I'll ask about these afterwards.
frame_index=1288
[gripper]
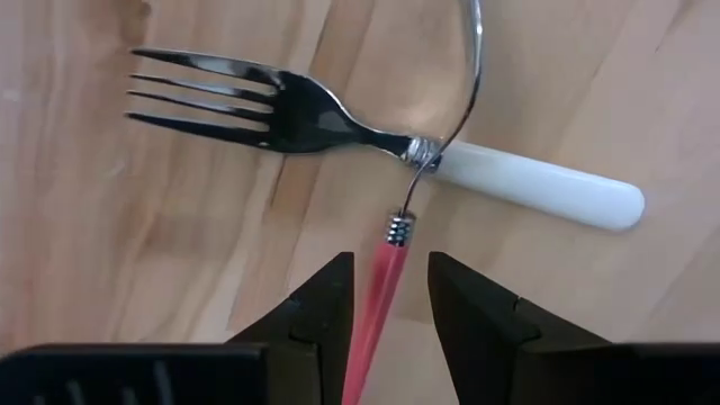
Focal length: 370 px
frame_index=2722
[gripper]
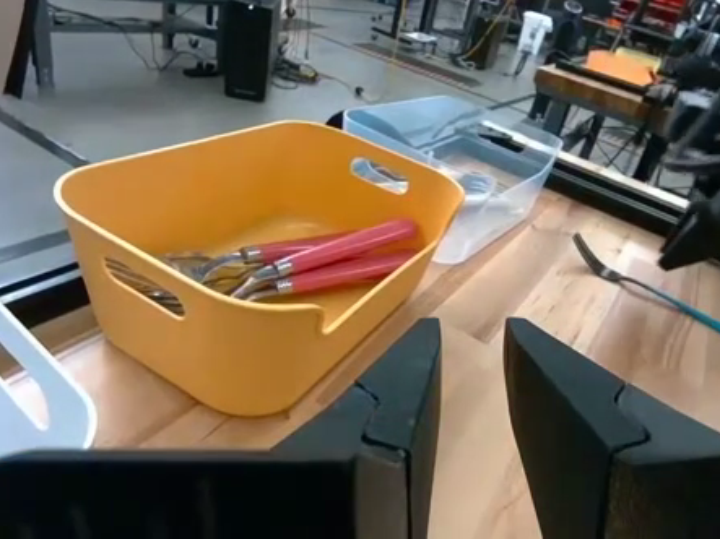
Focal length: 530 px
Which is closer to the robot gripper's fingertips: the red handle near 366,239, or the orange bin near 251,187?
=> the red handle
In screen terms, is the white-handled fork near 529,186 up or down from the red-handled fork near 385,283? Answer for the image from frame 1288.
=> up
